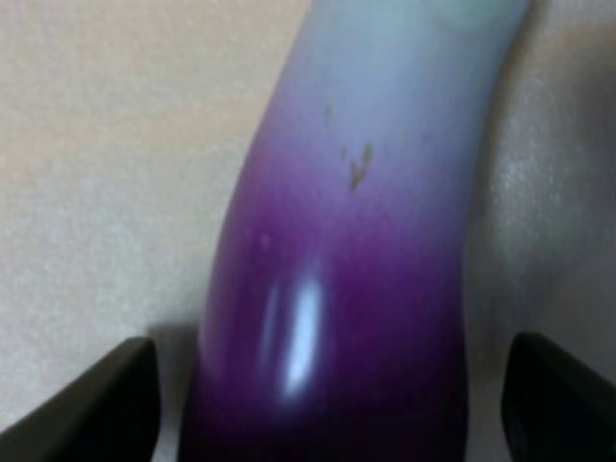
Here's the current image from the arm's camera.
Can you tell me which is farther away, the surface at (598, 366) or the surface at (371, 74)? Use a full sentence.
Of the surface at (598, 366) and the surface at (371, 74), the one sitting further away is the surface at (598, 366).
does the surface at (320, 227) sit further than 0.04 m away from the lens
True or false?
True
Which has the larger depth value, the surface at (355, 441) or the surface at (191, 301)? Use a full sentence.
Of the surface at (355, 441) and the surface at (191, 301), the camera is farther from the surface at (191, 301).
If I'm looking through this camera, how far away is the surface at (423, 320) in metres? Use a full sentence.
The scene depth at the surface at (423, 320) is 0.089 m.
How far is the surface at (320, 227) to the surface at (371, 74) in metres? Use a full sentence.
The straight-line distance between the surface at (320, 227) and the surface at (371, 74) is 0.024 m.
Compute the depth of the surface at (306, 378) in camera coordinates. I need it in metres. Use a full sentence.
Looking through the camera, the surface at (306, 378) is about 0.086 m away.
